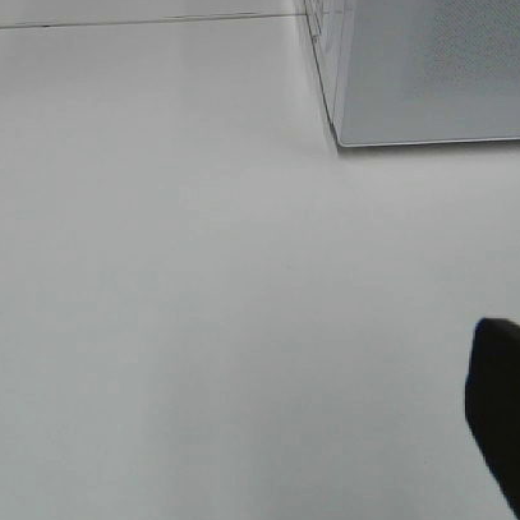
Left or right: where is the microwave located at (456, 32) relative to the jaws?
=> right
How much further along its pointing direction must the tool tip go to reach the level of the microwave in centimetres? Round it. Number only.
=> 36
